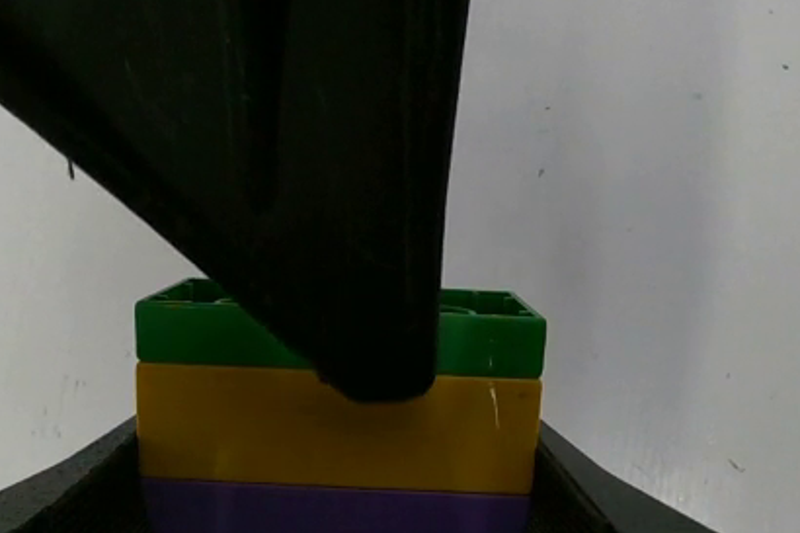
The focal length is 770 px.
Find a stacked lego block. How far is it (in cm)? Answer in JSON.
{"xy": [336, 444], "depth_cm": 12.0}
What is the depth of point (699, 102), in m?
0.302
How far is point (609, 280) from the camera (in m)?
0.302
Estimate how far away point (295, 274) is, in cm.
9.7
